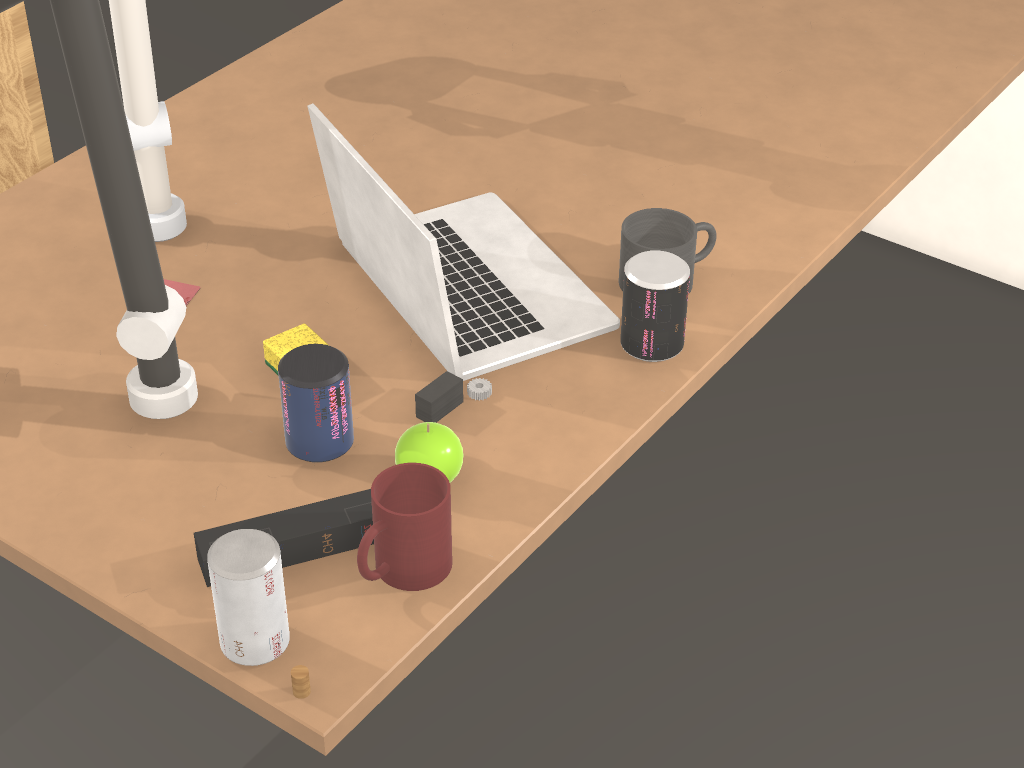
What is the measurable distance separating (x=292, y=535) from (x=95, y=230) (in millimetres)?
673

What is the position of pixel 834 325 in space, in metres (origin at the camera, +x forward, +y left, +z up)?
(3.111, -0.581, 0.105)

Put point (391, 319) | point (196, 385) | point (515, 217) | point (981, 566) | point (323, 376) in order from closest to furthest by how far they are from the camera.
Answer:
point (323, 376), point (196, 385), point (391, 319), point (515, 217), point (981, 566)

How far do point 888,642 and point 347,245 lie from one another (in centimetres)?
100.1

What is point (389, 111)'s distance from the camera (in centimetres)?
243.0

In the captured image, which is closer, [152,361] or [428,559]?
[428,559]

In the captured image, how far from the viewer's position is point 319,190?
89.32 inches

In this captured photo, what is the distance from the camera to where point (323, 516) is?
1729 mm

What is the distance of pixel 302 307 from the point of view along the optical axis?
2067mm

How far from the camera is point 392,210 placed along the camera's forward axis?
1894mm

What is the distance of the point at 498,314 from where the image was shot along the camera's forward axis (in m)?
2.036

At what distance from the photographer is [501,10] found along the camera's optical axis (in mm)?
2672

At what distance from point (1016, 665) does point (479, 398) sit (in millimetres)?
1016

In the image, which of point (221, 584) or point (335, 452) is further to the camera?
point (335, 452)

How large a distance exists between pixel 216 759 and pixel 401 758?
0.251m

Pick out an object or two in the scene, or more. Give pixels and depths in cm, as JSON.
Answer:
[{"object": "can", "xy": [654, 305], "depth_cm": 193.2}, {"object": "cylinder", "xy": [300, 681], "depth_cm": 157.9}]

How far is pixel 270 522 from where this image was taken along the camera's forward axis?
1722 mm

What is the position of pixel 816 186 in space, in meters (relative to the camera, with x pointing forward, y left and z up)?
(2.282, -0.403, 0.261)
